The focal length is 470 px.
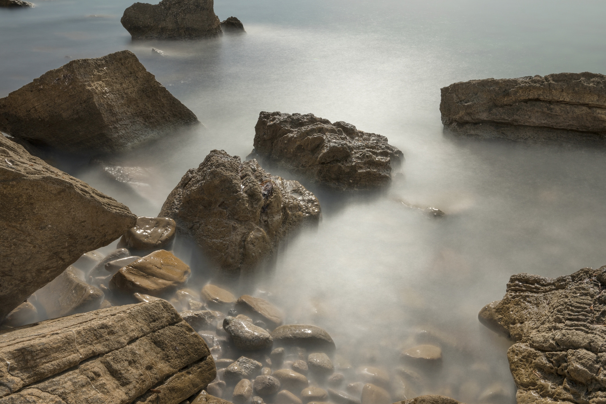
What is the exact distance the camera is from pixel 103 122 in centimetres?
573

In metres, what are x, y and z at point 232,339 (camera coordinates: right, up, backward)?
(-0.51, -0.99, -3.37)

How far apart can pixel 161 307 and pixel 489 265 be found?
3148mm

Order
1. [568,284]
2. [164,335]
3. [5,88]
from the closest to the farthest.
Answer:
[164,335] → [568,284] → [5,88]

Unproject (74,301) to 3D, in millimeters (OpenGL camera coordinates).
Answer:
(-1668, -724, -3398)

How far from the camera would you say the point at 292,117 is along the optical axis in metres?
5.96

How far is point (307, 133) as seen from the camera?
5.67 meters

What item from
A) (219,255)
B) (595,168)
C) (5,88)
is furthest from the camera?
(5,88)

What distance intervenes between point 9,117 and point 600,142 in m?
7.50

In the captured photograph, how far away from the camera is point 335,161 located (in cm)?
552

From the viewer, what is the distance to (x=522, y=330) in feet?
10.9

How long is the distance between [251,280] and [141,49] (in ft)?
31.8

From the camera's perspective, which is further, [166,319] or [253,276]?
[253,276]

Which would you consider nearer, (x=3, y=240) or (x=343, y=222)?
(x=3, y=240)

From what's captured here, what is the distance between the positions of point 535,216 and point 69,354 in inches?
188

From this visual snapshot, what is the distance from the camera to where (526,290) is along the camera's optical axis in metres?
3.59

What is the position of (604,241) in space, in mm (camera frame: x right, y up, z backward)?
(3055, -403, -4806)

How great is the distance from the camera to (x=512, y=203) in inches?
214

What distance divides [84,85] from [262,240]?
305 cm

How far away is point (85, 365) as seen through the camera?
214 cm

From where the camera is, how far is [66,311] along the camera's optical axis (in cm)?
334

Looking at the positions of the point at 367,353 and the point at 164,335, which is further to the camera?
the point at 367,353

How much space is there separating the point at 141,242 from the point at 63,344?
2.04 m
